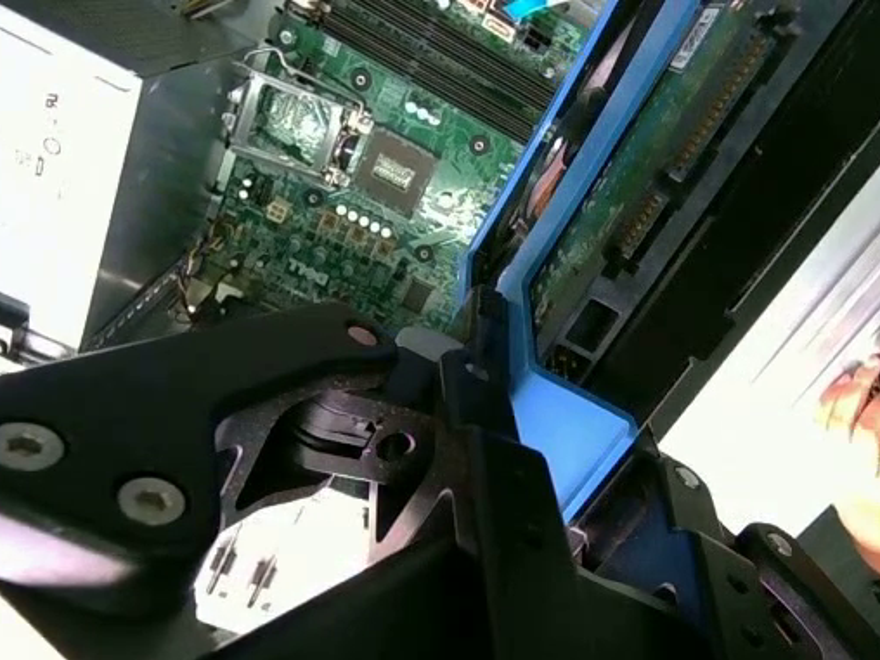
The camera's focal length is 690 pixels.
<question>Give your best guess for how wide the processor chip at pixel (x=394, y=168) is. Use millimeters.</question>
<answer>For the processor chip at pixel (x=394, y=168), the width is 39 mm.</answer>
<question>Checking: how far is the processor chip at pixel (x=394, y=168) from my camera right now? Use millimeters.</question>
<answer>The processor chip at pixel (x=394, y=168) lies at roughly 407 mm from the camera.</answer>
